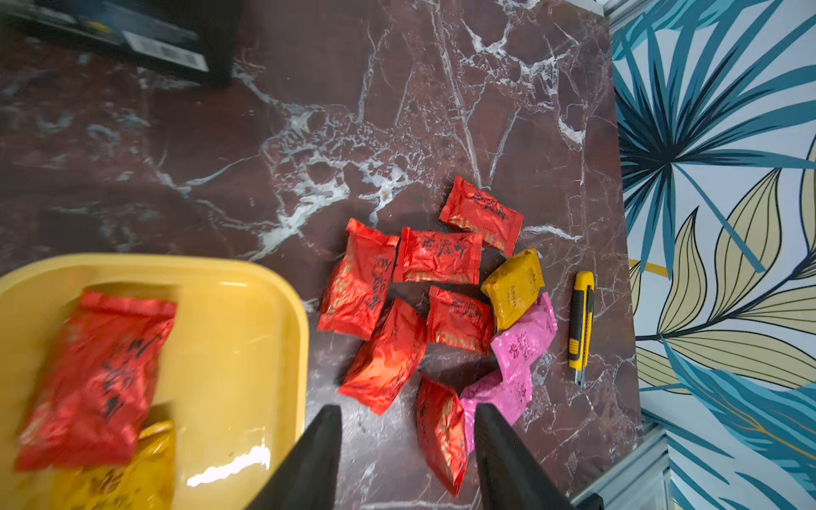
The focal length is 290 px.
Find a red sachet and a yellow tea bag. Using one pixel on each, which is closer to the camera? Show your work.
Red sachet: pixel (361, 277), depth ≈ 25.9 cm
Yellow tea bag: pixel (514, 284), depth ≈ 33.1 cm
Compare the depths: 25.9 < 33.1
Closer: red sachet
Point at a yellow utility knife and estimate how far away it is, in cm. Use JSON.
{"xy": [585, 280], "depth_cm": 42.5}
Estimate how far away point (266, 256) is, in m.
0.252
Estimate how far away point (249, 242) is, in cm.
24.7
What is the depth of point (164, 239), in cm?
22.1
